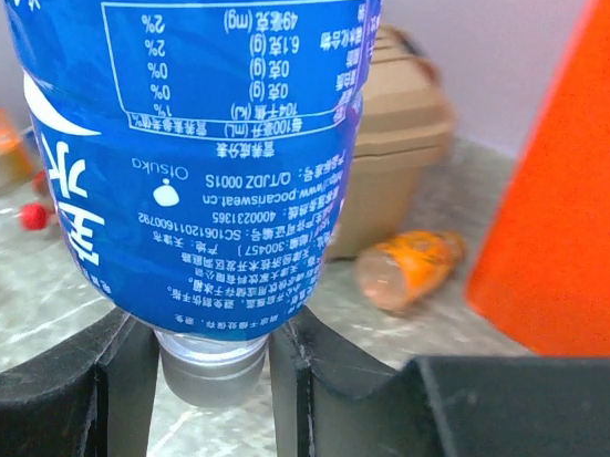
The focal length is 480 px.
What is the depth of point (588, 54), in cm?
27.8
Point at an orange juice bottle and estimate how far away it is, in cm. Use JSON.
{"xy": [404, 266], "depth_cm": 44.4}
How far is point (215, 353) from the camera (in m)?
0.114
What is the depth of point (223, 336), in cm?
9.1
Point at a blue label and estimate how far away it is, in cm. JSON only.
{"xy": [196, 69], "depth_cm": 6.2}
